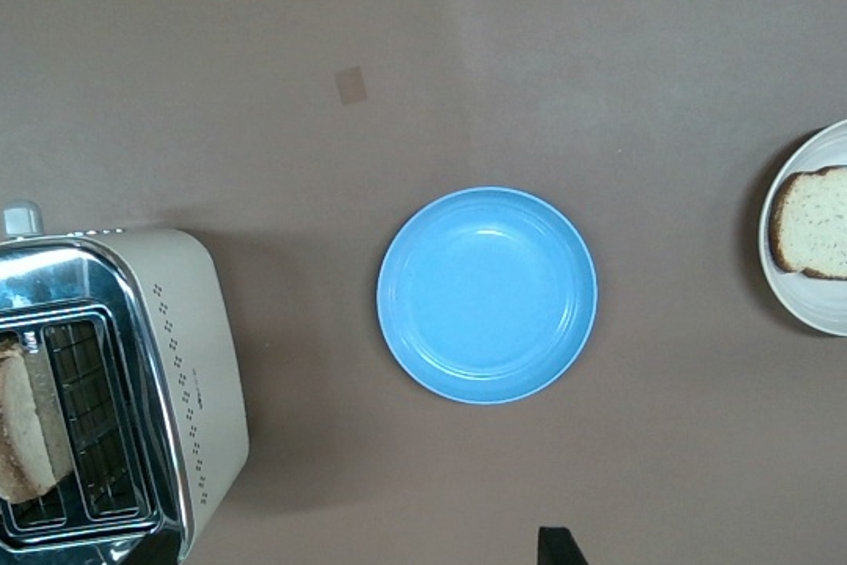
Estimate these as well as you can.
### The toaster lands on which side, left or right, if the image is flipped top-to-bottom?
left

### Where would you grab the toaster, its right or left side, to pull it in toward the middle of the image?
right

